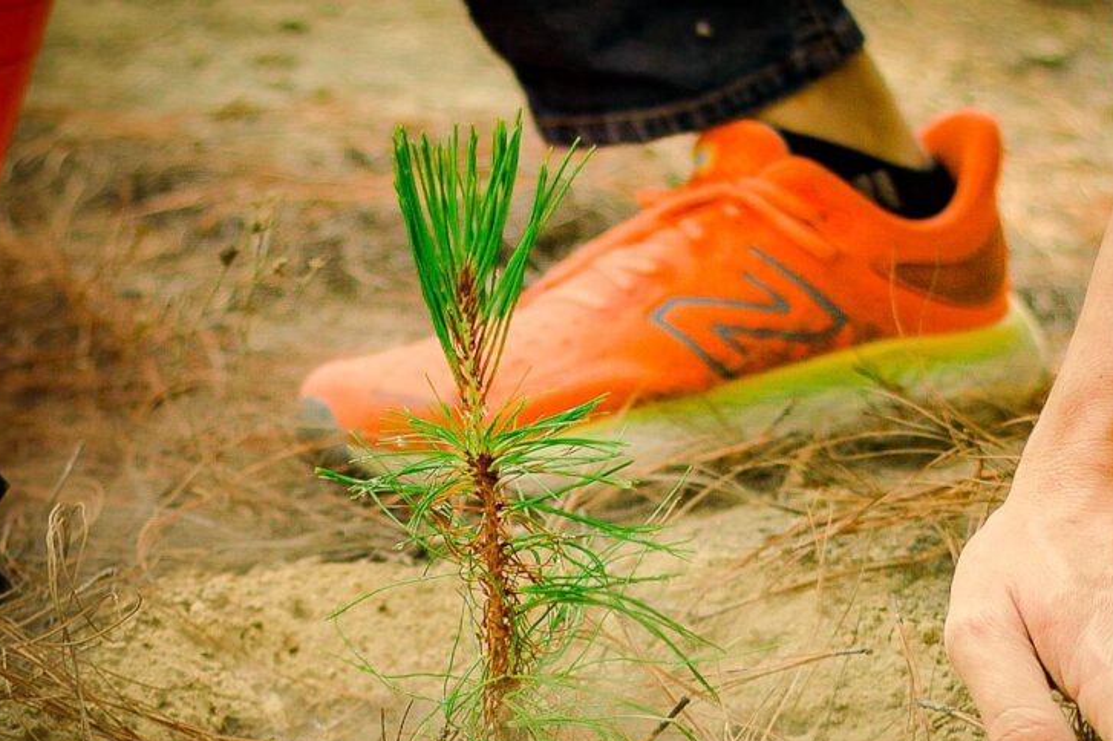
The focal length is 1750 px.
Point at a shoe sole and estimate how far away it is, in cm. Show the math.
Position in the image: (806, 397)
Edges: (329, 463), (1043, 357)
Size in pixels = sqrt((1043 - 329)^2 + (463 - 357)^2) = 722 px
Physical size ≈ 27.4 cm
Distance = focal length * physical size / size in pixels = 1750 * 27.4 / 722 = 66.4 cm
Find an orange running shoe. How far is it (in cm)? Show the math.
Position in the image: (738, 311)
Edges: (302, 404), (1003, 251)
Size in pixels = sqrt((1003 - 302)^2 + (404 - 251)^2) = 718 px
Physical size ≈ 27.1 cm
Distance = focal length * physical size / size in pixels = 1750 * 27.1 / 718 = 66.1 cm
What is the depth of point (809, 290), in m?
0.657
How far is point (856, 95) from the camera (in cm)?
66.3
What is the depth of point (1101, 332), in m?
0.485
